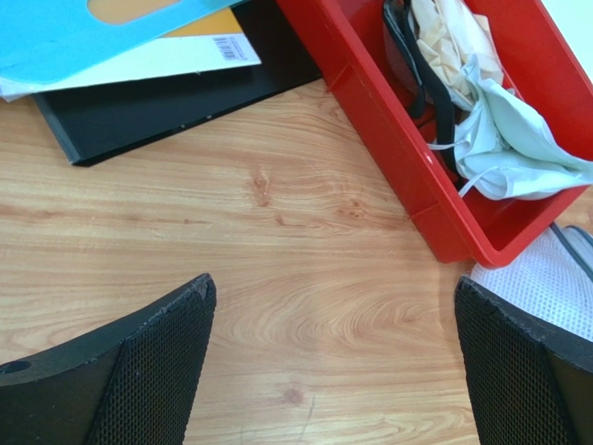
pixel (467, 334) depth estimate = 5 inches
camera-to-pixel (546, 214) distance = 15 inches
depth order pixel (478, 295) vs pixel (138, 168) - farther = pixel (138, 168)
proximity winner pixel (82, 126) vs pixel (95, 334) = pixel (95, 334)
depth at pixel (230, 183) = 15 inches
direct distance pixel (82, 126)–pixel (230, 183) = 4 inches
